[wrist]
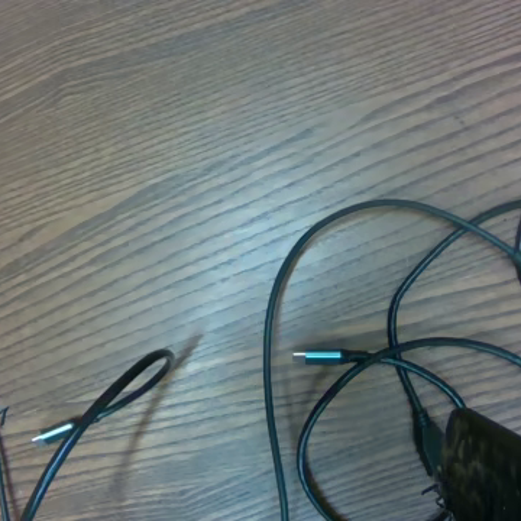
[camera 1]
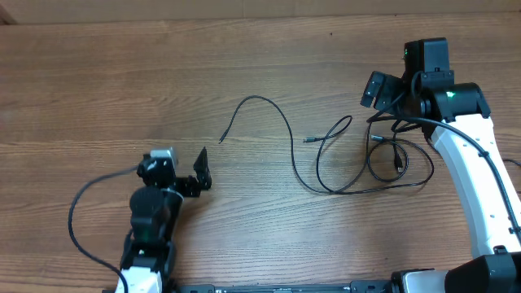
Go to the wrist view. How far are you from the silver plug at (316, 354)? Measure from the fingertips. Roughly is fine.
About 8 in straight-line.
